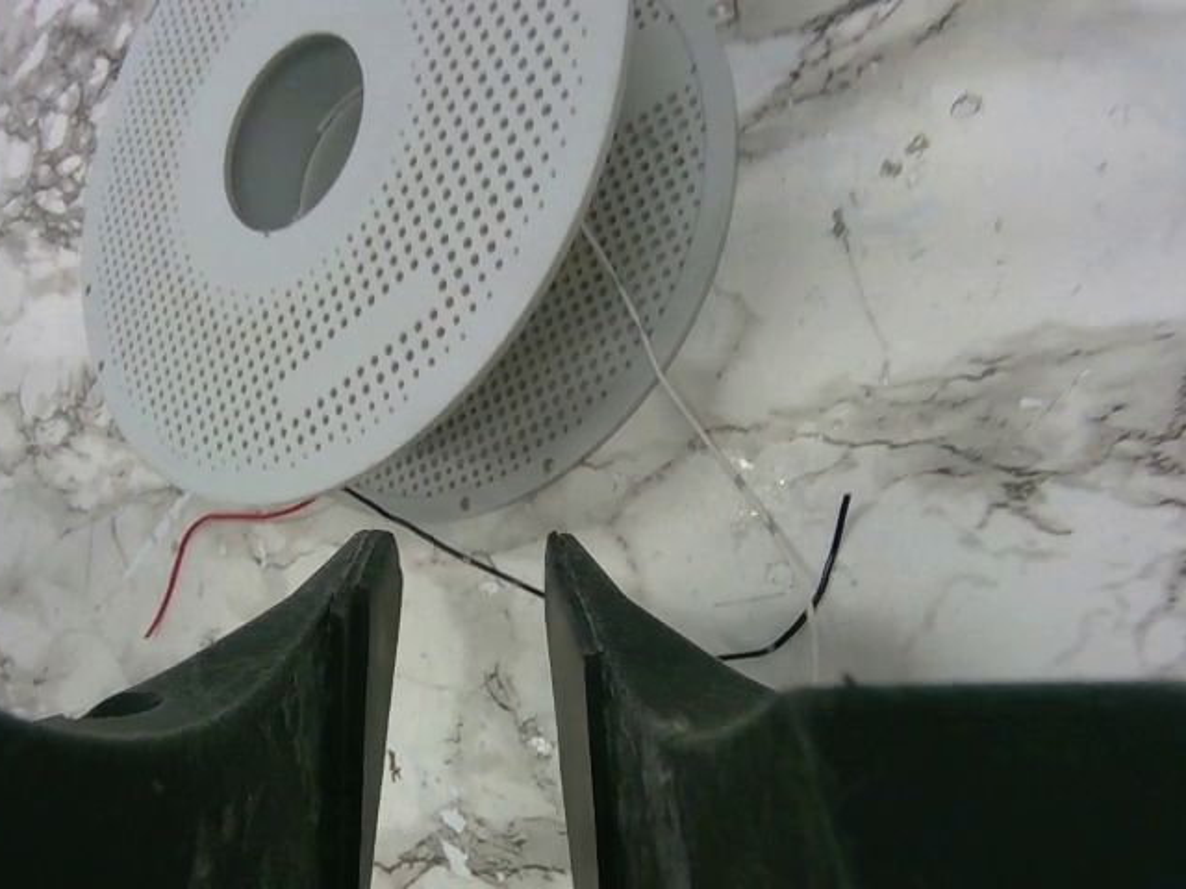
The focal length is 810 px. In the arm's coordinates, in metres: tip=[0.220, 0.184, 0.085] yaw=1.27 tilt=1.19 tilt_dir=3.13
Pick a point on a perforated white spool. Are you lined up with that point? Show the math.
Perforated white spool: at (566, 384)
Spot straight below the gripper: (641, 574)
Offset right in the picture ≈ -0.019 m
Offset up in the picture ≈ 0.054 m
Picture right, in the arm's axes = (cos(yaw), sin(yaw)) = (cos(1.27), sin(1.27)) = (0.296, 0.955)
Picture up, in the arm's axes = (-sin(yaw), cos(yaw)) = (-0.955, 0.296)
Move = offset right * picture right + offset up * picture up = -0.019 * (0.296, 0.955) + 0.054 * (-0.955, 0.296) = (-0.057, -0.002) m
Target = tip + move = (0.220, 0.184) + (-0.057, -0.002) = (0.163, 0.182) m
Length of the move = sqrt((-0.057)^2 + (-0.002)^2) = 0.057 m
Lined up (within 0.02 m)? 0.057 >= 0.02, so no
